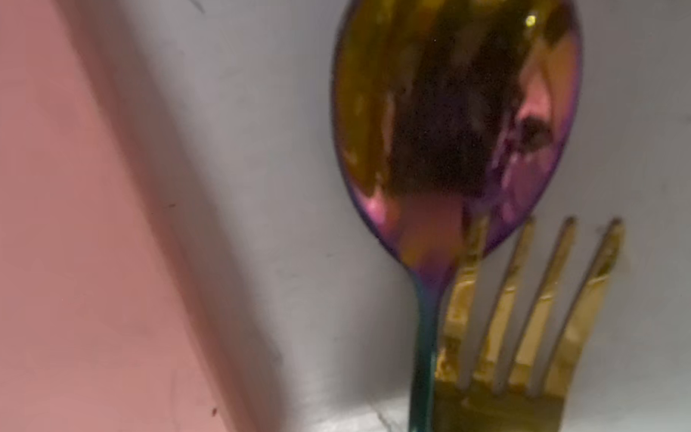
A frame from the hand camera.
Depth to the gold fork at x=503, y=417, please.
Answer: 4 in.
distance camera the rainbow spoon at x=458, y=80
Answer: 3 in.
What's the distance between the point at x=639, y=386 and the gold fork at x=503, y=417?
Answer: 1 in.
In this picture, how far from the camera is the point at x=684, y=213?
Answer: 4 in.
